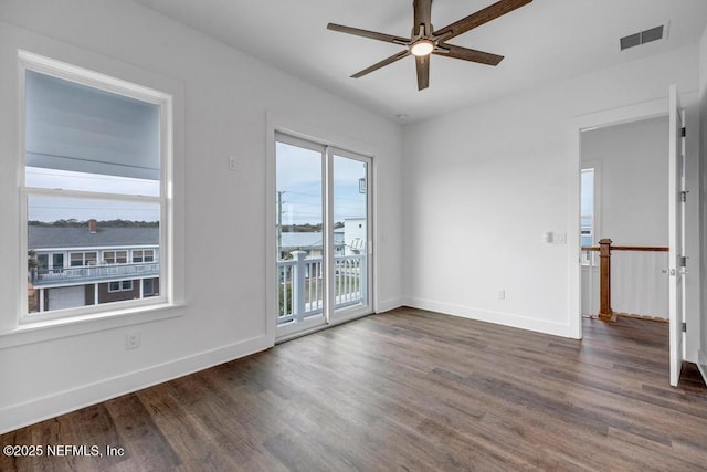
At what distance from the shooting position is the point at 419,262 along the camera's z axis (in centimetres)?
499

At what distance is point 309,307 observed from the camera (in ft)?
13.2

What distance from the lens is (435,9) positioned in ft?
8.05

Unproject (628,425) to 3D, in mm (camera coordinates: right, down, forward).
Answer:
(1718, 1182, 1993)

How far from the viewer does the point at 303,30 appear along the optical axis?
2.75 meters

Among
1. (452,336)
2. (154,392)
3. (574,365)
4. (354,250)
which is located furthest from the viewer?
(354,250)

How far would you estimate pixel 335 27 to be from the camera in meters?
2.20

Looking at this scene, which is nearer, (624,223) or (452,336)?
(452,336)

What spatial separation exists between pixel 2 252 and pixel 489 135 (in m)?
4.80

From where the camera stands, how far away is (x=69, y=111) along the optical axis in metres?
2.26

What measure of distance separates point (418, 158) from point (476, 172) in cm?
98

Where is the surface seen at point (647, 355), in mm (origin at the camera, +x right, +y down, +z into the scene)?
(2869, 1163, 3104)

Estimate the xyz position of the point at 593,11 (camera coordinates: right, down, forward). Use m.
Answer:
(1.87, -1.75, 2.48)

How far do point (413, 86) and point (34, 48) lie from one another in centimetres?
331

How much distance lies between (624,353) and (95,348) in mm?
4627

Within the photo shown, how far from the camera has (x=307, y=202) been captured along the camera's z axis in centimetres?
386

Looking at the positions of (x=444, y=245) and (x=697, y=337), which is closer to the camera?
(x=697, y=337)

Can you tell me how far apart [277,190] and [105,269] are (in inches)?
66.6

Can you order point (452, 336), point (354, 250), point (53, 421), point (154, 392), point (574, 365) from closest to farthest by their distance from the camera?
point (53, 421), point (154, 392), point (574, 365), point (452, 336), point (354, 250)

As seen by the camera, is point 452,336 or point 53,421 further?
point 452,336

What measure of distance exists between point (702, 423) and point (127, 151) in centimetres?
441

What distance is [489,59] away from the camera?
250 centimetres

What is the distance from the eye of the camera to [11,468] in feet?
5.36
